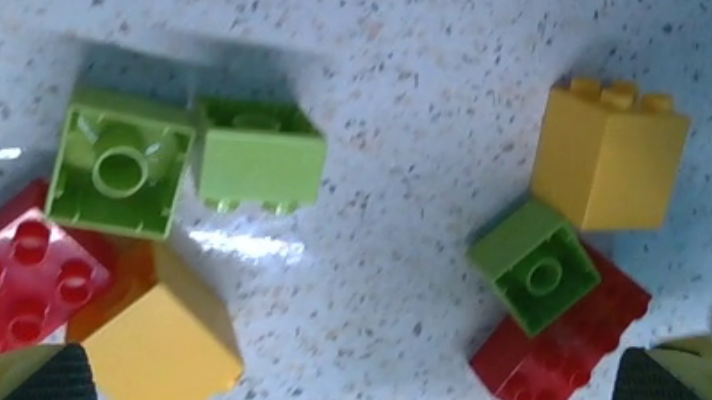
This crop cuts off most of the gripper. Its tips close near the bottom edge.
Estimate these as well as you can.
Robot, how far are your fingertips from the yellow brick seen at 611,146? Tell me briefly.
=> Close to 14.2 cm.
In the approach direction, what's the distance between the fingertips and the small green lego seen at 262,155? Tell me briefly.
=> Close to 8.5 cm.
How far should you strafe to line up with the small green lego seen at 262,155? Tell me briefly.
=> Should be 2.3 cm left.
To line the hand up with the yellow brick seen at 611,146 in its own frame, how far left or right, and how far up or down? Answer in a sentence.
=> Go 7.7 cm right and 2.6 cm down.
